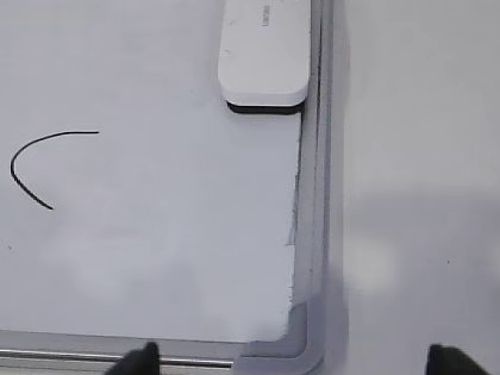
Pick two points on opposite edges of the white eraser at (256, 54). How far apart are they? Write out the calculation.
Physical size ≈ 6.2 cm
Endpoints: (219, 54), (310, 54)
Apparent size = 310 − 219 = 91 px
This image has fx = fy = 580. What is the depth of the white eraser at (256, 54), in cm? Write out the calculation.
Depth = focal length × physical size ÷ apparent size = 580 × 6.2 ÷ 91 = 39.5 cm
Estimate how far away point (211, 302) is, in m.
0.336
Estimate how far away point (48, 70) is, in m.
0.432
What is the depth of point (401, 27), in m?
0.464
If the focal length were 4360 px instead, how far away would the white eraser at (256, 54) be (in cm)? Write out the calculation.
Depth = focal length × physical size ÷ apparent size = 4360 × 6.2 ÷ 91 = 297.1 cm
